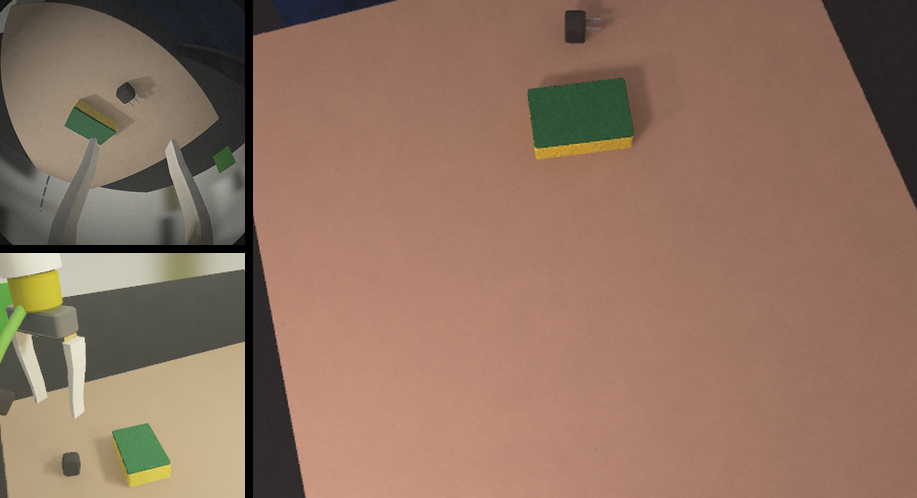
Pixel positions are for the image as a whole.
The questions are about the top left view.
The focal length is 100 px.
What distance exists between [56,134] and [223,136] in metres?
2.504

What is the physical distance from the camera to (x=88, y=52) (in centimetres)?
14.2

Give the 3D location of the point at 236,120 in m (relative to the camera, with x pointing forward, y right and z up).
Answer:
(1.035, 2.103, 0.044)

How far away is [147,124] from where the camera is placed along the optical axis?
0.836 ft

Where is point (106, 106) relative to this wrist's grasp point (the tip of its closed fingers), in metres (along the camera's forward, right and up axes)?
(0.118, -0.047, 0.060)

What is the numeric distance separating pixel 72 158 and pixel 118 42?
18.58 inches

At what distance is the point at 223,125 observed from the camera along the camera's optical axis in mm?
1145

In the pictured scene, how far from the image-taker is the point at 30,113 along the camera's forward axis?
23.7cm

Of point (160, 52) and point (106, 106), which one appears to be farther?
point (106, 106)

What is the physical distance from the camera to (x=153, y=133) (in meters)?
0.276

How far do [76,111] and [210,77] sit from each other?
1.199m

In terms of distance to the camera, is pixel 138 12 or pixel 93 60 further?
pixel 138 12

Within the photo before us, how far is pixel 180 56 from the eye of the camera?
635 millimetres

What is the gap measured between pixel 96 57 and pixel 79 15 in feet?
0.294

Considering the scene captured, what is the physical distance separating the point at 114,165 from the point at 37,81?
422 millimetres

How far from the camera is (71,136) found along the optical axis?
0.992ft

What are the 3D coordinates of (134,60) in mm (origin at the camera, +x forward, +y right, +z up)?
(153, 20, 106)

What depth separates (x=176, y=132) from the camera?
0.891 ft

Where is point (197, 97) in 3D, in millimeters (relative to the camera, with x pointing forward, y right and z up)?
(190, 176, 58)

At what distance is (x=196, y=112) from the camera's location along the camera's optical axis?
21.9 cm

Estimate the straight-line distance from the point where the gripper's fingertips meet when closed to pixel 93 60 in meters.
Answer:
0.155

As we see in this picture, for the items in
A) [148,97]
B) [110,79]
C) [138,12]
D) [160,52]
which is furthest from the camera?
[138,12]

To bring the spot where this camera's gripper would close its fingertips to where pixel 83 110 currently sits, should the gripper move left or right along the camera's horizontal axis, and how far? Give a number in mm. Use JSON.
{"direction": "left", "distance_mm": 92}

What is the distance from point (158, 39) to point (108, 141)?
806mm

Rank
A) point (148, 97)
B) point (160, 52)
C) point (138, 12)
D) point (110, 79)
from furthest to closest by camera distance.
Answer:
point (138, 12)
point (148, 97)
point (110, 79)
point (160, 52)
